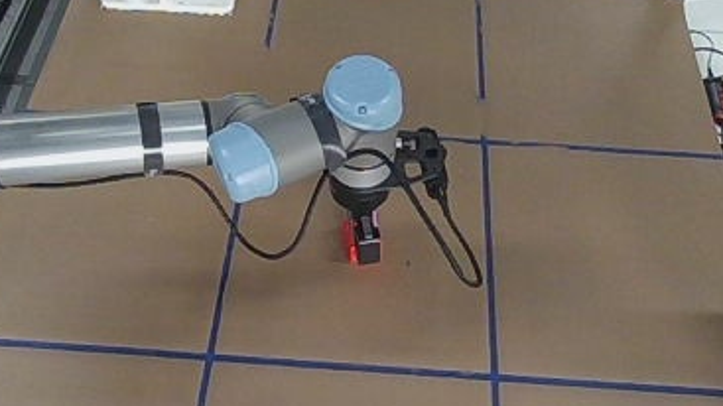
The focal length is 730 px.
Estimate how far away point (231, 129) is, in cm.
69.9
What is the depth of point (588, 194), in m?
1.181
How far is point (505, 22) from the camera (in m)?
1.403
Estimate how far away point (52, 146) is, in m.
0.742
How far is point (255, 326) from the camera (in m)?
1.053
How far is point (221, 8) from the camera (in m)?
1.409
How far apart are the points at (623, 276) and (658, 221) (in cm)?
12.2
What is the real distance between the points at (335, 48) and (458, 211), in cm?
40.4
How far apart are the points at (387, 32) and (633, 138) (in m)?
0.485
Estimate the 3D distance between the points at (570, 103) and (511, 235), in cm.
30.3
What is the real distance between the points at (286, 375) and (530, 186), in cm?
49.5
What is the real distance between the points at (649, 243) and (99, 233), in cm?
85.6
